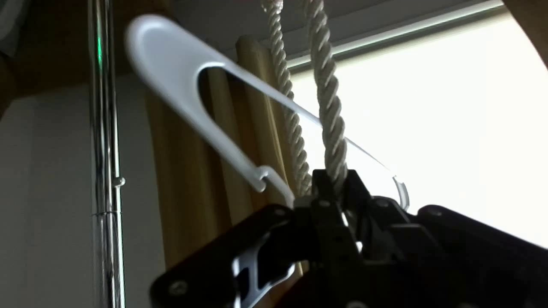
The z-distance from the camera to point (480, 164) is 1.1 metres.
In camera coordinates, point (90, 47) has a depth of 0.4 metres.
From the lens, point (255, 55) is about 1.2 metres away.
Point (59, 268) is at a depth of 1.5 metres.
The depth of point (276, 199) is 1.1 metres.
